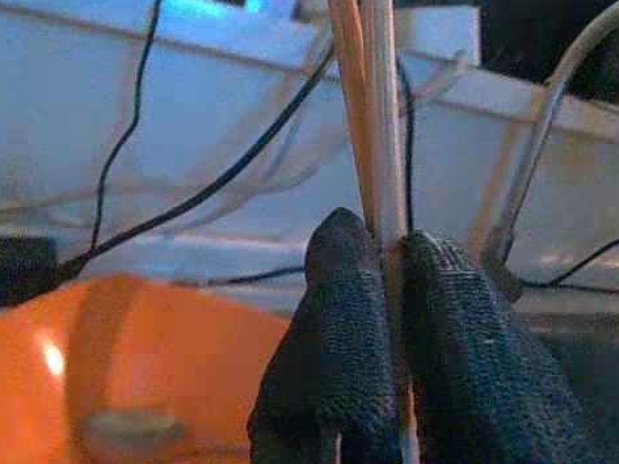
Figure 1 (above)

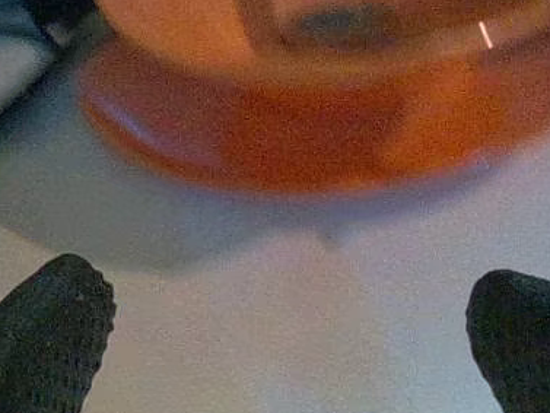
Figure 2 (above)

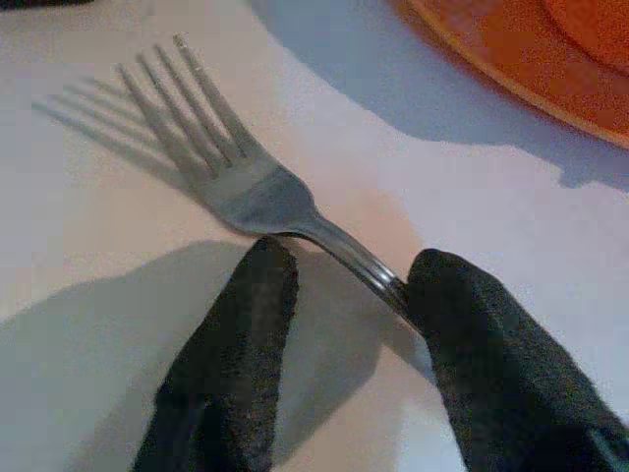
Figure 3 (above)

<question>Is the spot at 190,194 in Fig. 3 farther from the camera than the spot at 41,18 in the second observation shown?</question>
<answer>no</answer>
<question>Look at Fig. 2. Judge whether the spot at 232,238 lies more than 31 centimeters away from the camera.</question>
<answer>no</answer>
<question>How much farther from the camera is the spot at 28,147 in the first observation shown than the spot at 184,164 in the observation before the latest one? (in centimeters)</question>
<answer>17.4</answer>
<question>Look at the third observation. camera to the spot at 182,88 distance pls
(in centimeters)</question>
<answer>12.8</answer>
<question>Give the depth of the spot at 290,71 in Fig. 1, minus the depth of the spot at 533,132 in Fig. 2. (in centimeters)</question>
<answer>21.6</answer>
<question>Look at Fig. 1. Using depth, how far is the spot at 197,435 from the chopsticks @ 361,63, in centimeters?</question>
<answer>25.7</answer>
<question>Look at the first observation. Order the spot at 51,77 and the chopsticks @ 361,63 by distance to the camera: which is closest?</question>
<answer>chopsticks @ 361,63</answer>
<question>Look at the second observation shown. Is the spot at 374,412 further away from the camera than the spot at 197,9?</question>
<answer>no</answer>
